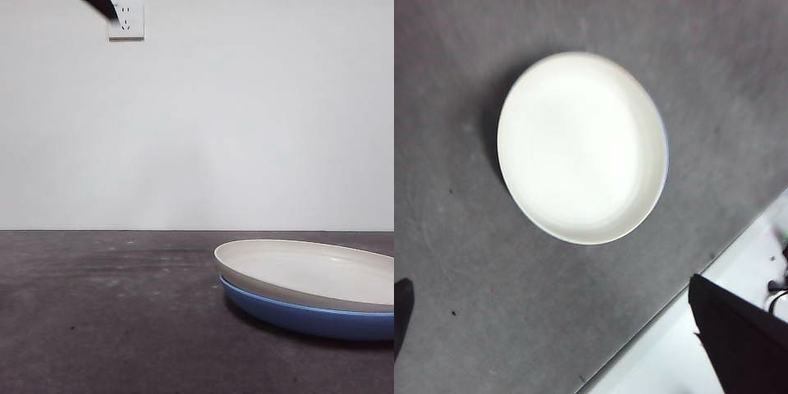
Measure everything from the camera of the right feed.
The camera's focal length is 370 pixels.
Please say distance from gripper finger tip until the white plate near <581, 147>.
A: 32 cm B: 64 cm
A: 32 cm
